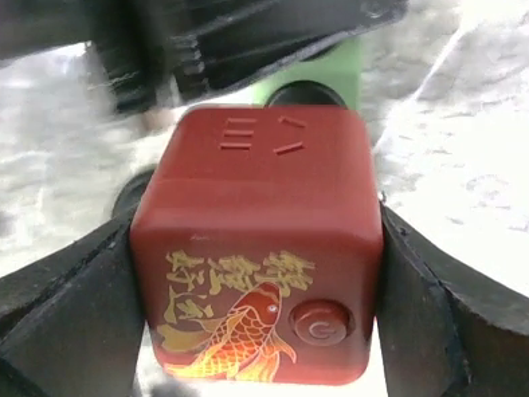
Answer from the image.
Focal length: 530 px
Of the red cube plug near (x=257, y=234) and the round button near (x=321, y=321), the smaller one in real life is the round button.
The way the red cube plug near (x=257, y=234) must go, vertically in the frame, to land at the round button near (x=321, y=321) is down.
